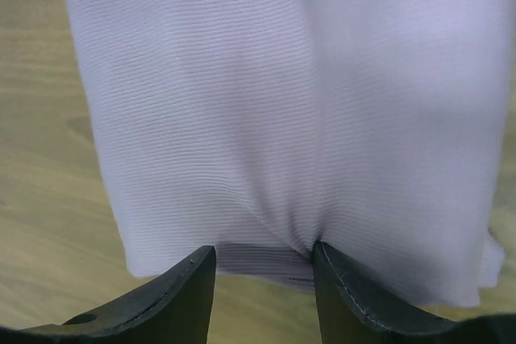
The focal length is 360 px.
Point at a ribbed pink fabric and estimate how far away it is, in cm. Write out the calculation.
Position in the image: (273, 121)
Endpoints: (97, 147), (500, 147)
Span in the image = 500 - 97 = 403 px
Actual span: about 17.3 cm
Distance = focal length * actual span / span in the image = 360 * 17.3 / 403 = 15.5 cm
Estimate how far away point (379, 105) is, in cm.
12.8
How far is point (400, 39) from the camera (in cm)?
12.0
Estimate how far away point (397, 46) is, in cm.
12.1
